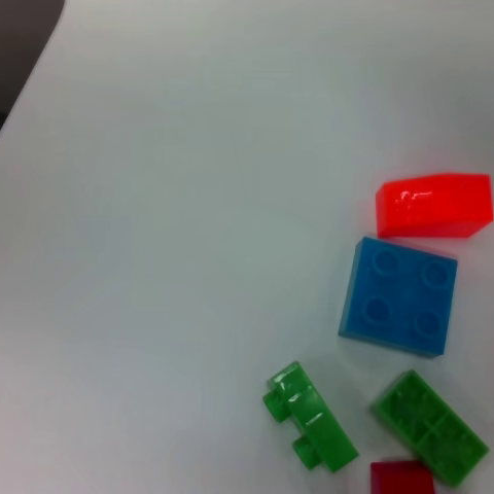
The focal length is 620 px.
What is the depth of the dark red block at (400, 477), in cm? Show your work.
True size ~ 1.7 cm
Edge pixels: (371, 477), (432, 477)
Apparent size = 432 - 371 = 61 px
Depth = focal length * true size / apparent size = 620 * 1.7 / 61 = 17.3 cm
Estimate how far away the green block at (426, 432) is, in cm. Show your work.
True size ~ 1.7 cm
Edge pixels: (410, 449), (451, 408)
Apparent size = sqrt((451 - 410)**2 + (449 - 408)**2) = 58 px
Depth = focal length * true size / apparent size = 620 * 1.7 / 58 = 18.2 cm
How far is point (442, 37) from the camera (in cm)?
22.8
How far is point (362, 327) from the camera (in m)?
0.188
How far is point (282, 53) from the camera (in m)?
0.221
